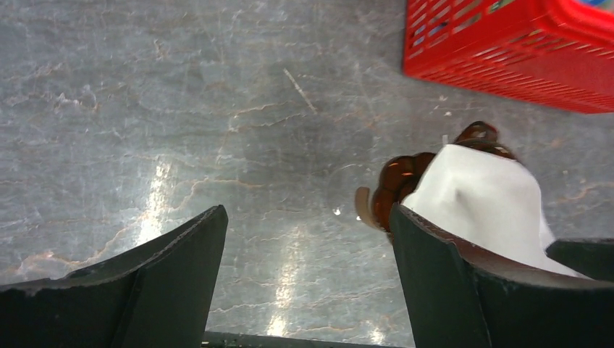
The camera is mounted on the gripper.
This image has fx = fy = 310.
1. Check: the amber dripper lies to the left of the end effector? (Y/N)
N
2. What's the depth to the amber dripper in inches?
11.0 inches
